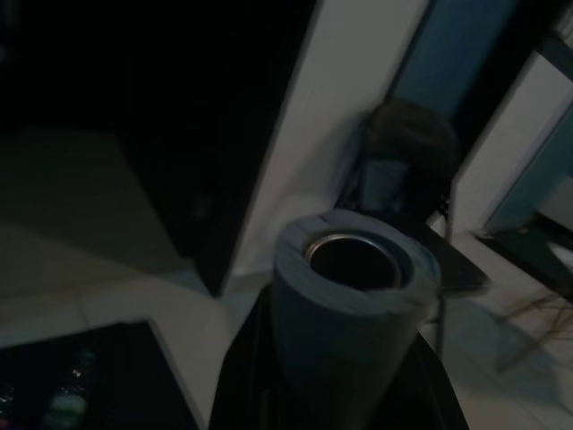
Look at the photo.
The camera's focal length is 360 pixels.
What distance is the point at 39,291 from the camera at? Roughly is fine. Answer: 92 centimeters
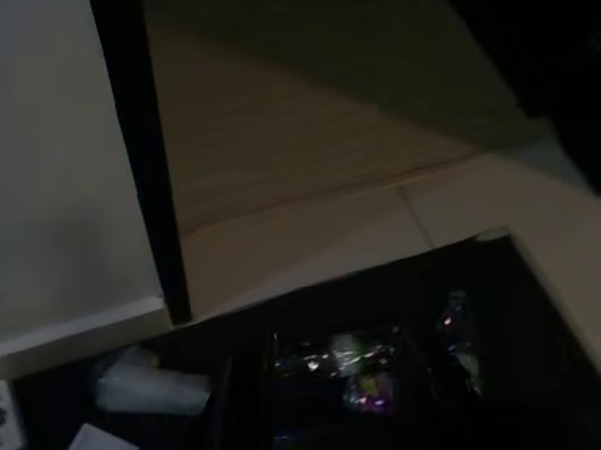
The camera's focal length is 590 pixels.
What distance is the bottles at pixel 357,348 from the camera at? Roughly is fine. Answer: 81 centimeters
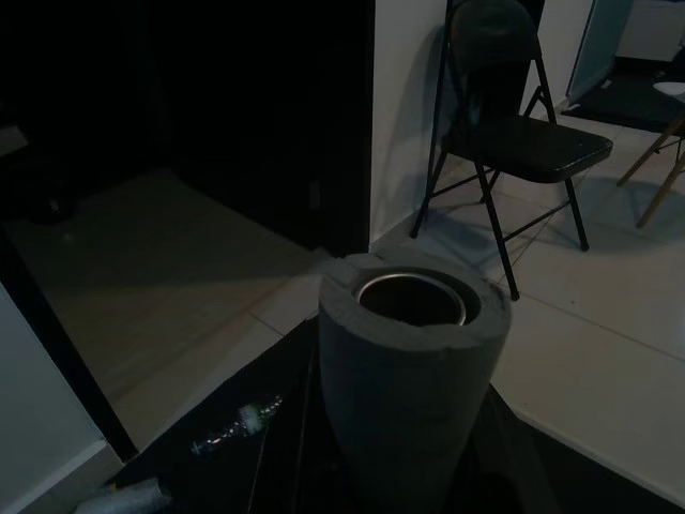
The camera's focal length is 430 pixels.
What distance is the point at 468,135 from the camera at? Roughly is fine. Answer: 114 centimeters
